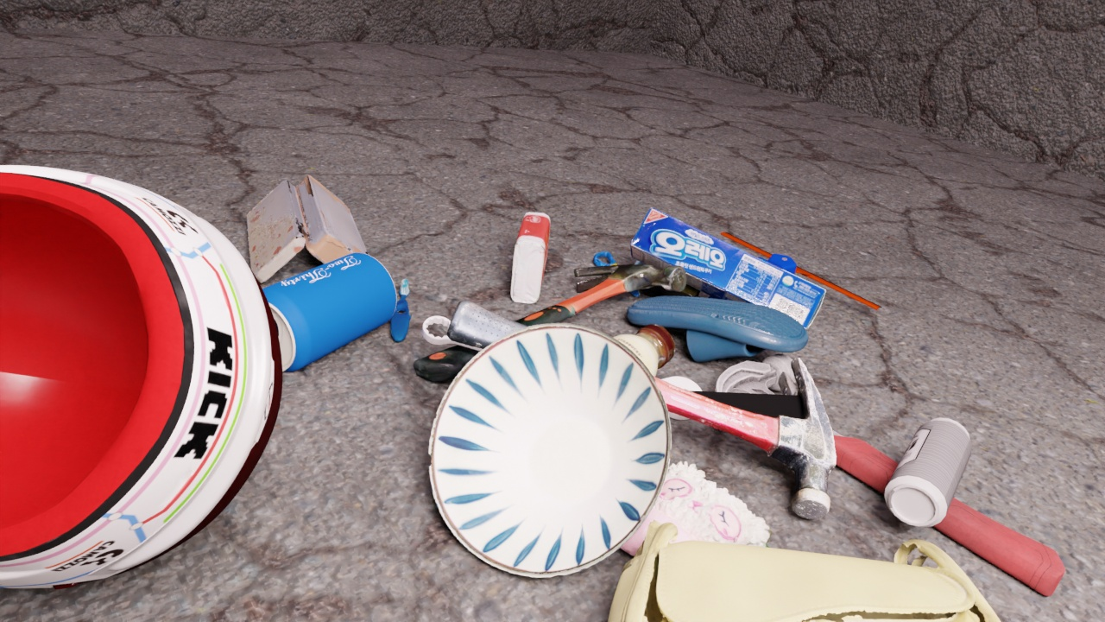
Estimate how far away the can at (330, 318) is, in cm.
75.2
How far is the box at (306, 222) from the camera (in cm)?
96.0
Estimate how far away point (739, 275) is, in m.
0.907
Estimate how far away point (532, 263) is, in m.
0.934
